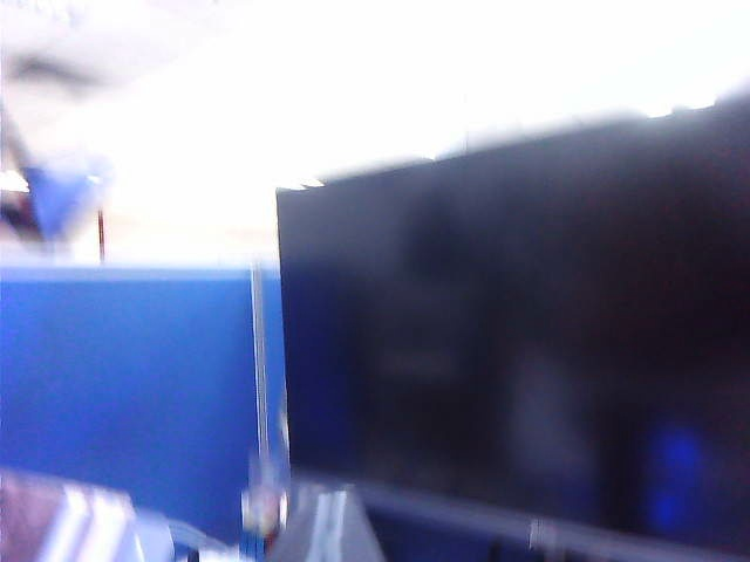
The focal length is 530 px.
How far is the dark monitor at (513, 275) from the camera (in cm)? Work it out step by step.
True size ≈ 33.7 cm
Edges: (513, 145), (513, 508)
Size in the image = 508 − 145 = 363 px
Distance = focal length × true size / size in the image = 530 × 33.7 / 363 = 49.2 cm
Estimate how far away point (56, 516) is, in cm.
37.6
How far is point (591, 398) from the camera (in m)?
0.458
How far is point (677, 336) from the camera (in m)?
0.420
